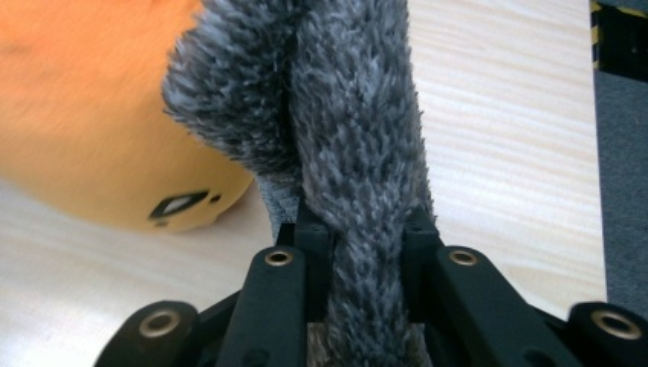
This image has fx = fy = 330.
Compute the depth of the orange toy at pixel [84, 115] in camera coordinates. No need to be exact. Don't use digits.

Eleven centimetres

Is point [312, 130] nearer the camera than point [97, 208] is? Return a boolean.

True

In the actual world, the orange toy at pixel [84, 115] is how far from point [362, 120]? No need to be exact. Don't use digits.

Ten centimetres

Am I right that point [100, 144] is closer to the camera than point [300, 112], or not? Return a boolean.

False

